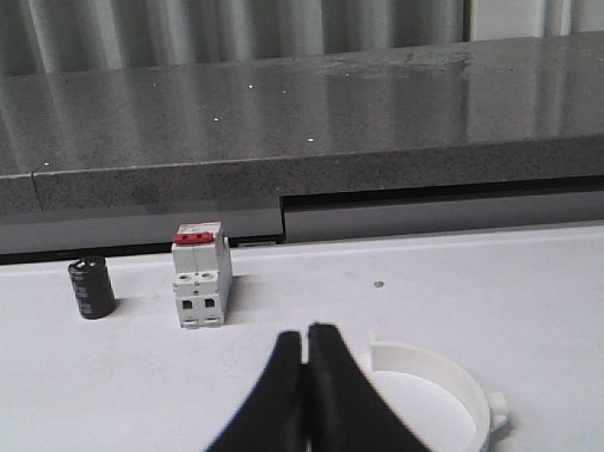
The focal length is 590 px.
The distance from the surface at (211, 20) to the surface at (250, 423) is 1.07 meters.
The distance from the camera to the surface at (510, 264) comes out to 0.53 meters.
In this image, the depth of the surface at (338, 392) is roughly 0.09 meters.
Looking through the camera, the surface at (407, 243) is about 0.58 meters away.
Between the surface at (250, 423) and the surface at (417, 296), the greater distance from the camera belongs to the surface at (417, 296).
